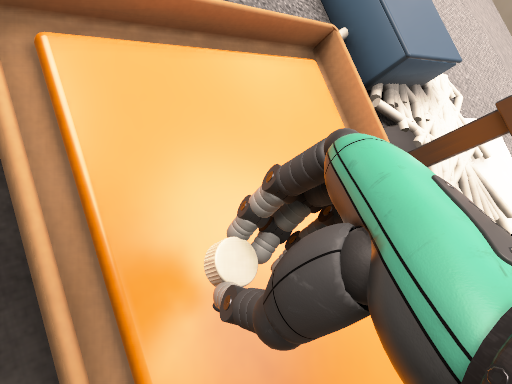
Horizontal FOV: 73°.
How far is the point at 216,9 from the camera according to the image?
333 millimetres

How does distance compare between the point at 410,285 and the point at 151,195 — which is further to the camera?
the point at 151,195

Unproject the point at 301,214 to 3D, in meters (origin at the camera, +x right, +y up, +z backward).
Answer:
(0.025, -0.012, -0.192)

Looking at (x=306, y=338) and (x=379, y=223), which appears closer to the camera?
(x=379, y=223)

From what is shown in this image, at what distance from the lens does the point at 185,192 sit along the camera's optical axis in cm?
26.5

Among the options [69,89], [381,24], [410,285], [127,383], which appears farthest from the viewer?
[381,24]

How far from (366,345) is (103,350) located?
8.82 inches

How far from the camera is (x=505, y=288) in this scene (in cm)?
7.0

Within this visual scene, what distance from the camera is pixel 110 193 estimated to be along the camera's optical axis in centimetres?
23.2

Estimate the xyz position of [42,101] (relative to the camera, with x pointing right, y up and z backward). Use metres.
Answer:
(-0.151, 0.064, -0.246)

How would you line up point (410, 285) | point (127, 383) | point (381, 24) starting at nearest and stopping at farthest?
point (410, 285) < point (127, 383) < point (381, 24)

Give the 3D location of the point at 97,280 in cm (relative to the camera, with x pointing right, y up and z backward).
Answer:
(-10.3, -5.8, -22.6)

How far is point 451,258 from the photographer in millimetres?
76

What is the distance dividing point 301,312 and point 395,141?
0.459 m

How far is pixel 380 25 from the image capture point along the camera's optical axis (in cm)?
48.5

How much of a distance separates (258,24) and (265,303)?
339 millimetres

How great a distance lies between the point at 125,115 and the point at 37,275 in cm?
12.6

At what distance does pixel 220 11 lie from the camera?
0.337 meters

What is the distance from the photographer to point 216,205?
0.277 metres

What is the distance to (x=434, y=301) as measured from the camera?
72 mm

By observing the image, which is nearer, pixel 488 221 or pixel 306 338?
pixel 488 221

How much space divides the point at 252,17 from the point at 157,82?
14.3 cm
